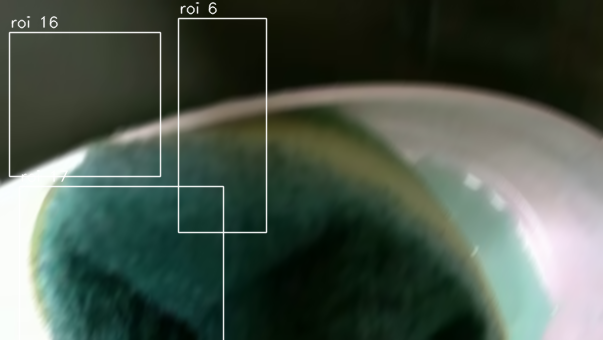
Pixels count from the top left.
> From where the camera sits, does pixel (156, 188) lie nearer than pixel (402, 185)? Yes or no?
yes
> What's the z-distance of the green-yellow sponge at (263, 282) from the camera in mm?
77
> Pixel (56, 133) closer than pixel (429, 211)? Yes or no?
yes
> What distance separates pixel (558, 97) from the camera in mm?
104
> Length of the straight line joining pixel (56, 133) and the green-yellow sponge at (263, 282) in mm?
35
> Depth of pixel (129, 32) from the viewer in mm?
68
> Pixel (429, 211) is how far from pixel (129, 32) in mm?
57
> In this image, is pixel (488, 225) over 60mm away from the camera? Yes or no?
yes
